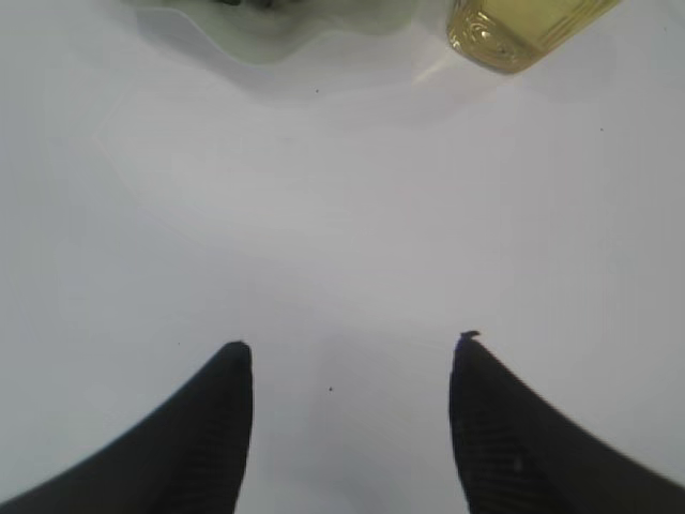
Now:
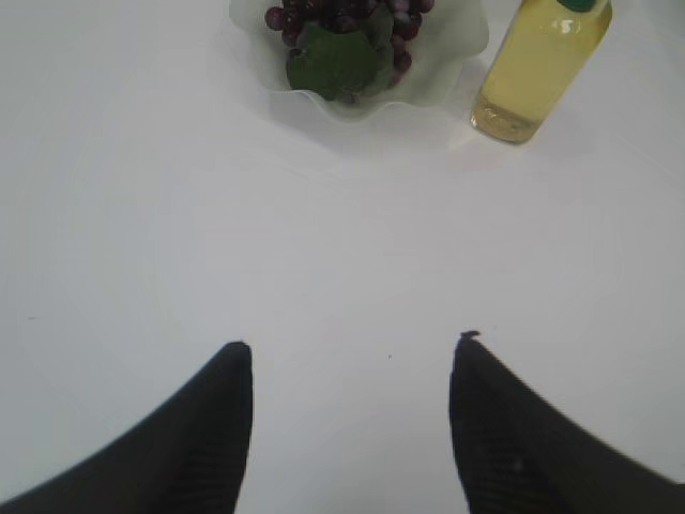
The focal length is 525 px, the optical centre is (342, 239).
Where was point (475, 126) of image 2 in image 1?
[455, 46]
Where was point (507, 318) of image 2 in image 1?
[481, 323]
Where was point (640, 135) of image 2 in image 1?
[673, 55]
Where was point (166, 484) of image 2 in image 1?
on the gripper
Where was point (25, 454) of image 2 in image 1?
out of view
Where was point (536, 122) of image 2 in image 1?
[542, 47]
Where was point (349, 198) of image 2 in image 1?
[274, 163]
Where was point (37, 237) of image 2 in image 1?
out of view
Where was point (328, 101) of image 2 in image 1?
[234, 7]
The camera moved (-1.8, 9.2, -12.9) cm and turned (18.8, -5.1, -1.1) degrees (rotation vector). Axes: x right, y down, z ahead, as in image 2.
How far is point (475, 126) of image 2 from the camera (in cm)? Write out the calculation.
Match in image 1: (455, 46)
Lens distortion: small
With the camera's turn undone = (455, 46) rotated by (-18.8, 5.1, 1.1) degrees = (499, 227)
Shift in y = 227 − 126 = 101 px
Pixels from centre = 227 − 239 = -12 px
Depth = (focal length × move down − pixels from centre × move ahead) ÷ shift = (525 × 9.2 − (-12) × (-12.9)) ÷ 101 = (4830 − 154.8) ÷ 101 = 4675.2 ÷ 101 = 46.3 cm
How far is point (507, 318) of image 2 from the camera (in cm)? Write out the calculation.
Match in image 1: (481, 323)
Lens distortion: small
With the camera's turn undone = (481, 323) rotated by (-18.8, 5.1, 1.1) degrees = (549, 527)
Shift in y = 527 − 318 = 209 px
Pixels from centre = 527 − 239 = 288 px
Depth = (focal length × move down − pixels from centre × move ahead) ÷ shift = (525 × 9.2 − 288 × (-12.9)) ÷ 209 = (4830 − (-3715.2)) ÷ 209 = 8545.2 ÷ 209 = 40.9 cm
